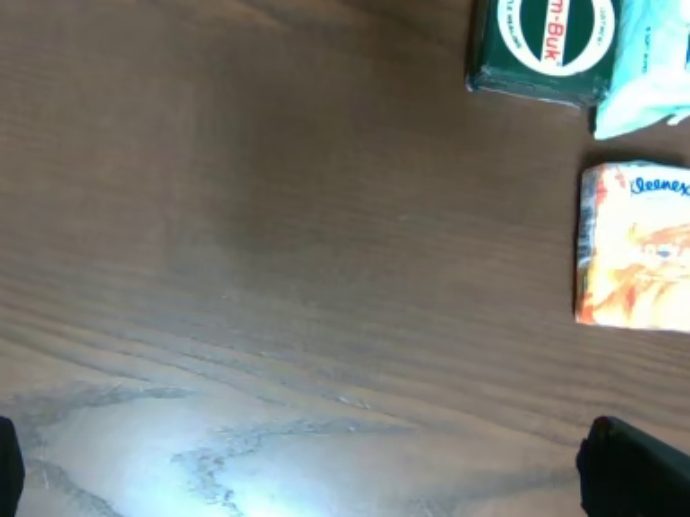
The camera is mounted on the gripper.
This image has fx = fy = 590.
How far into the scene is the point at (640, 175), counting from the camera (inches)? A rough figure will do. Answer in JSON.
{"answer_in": 11}
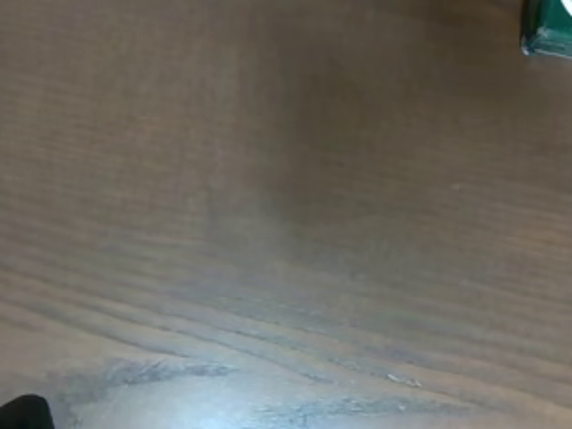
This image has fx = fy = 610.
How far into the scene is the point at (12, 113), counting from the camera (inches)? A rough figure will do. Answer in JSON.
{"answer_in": 12}
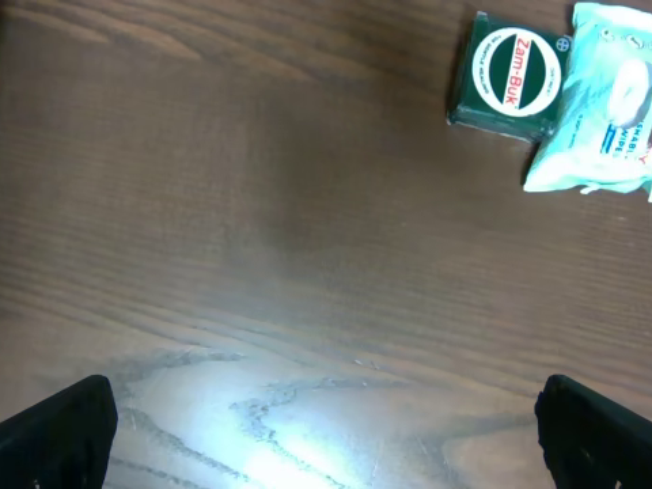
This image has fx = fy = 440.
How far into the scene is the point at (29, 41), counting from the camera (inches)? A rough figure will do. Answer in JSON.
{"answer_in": 11}
